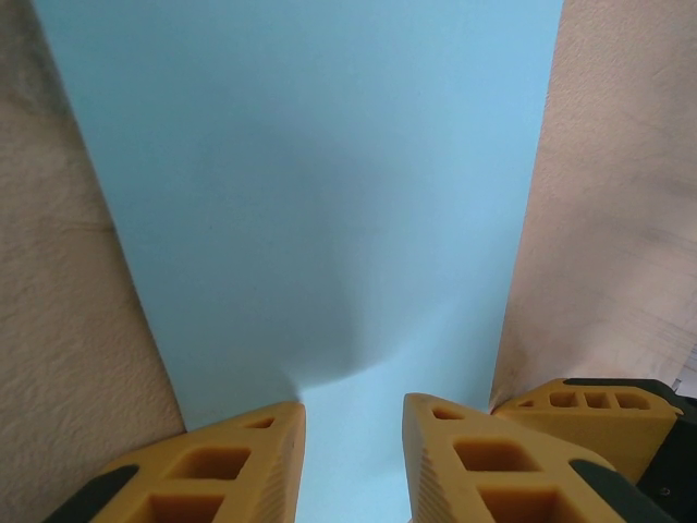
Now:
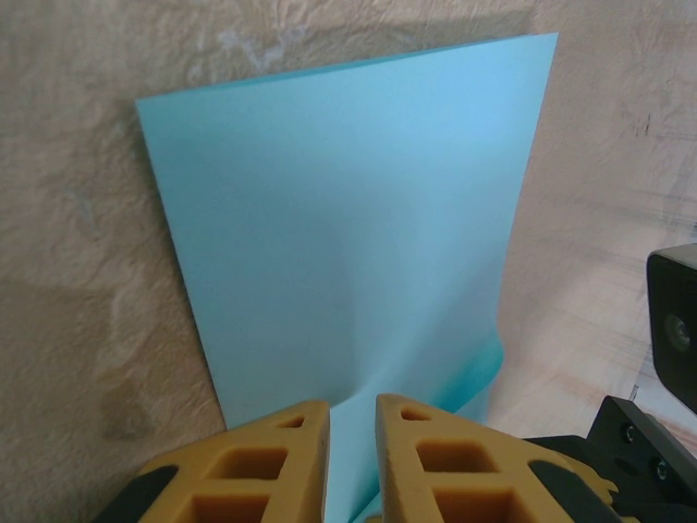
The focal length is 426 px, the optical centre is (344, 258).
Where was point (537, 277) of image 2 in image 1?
[596, 169]
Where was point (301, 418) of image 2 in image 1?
on the gripper
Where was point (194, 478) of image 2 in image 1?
on the gripper
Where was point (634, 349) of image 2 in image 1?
[685, 331]
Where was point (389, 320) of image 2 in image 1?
[411, 120]
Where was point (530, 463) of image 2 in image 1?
on the gripper
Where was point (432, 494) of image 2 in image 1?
on the gripper
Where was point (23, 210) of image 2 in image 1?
out of view
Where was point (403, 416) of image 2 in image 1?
on the gripper
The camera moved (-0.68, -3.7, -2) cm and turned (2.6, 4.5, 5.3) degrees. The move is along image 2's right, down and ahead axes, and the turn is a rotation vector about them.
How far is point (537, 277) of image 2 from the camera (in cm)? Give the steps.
Match in image 1: (596, 169)
Lens distortion: small
Without the rotation = (596, 169) rotated by (-2.6, -4.5, -5.3) degrees = (543, 172)
Parallax in y = 172 - 277 = -105 px
Pixels from centre = 172 - 258 = -86 px
Depth = (focal length * move down - pixels from centre * move ahead) / parallax = (426 * (-3.7) - (-86) * (-2)) / (-105) = (-1576.2 - 172) / (-105) = -1748.2 / (-105) = 16.6 cm
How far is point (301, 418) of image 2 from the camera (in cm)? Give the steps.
Match in image 1: it moves with the camera, so can't triangulate
Depth ≈ 8.0 cm
